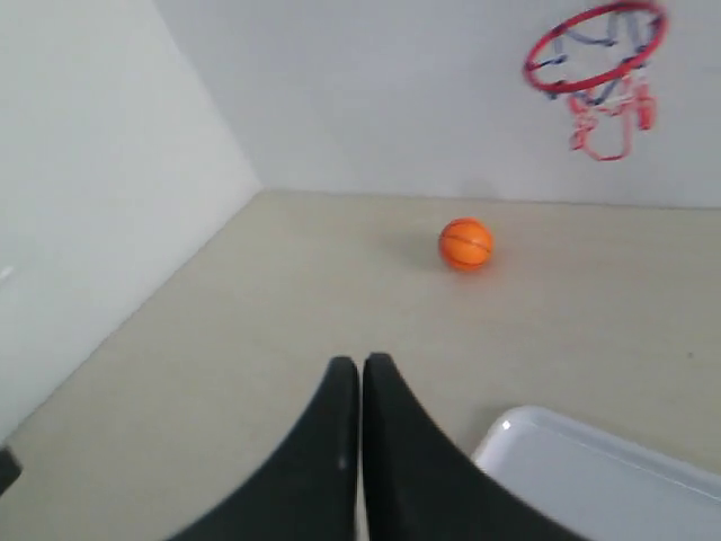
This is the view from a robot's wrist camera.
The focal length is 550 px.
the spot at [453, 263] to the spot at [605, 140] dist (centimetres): 20.7
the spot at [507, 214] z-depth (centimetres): 72.5
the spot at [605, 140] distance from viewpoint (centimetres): 57.4
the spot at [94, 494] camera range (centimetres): 65.0
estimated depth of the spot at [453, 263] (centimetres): 65.4
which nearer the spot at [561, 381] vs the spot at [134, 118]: spot at [561, 381]
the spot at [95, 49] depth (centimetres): 81.2
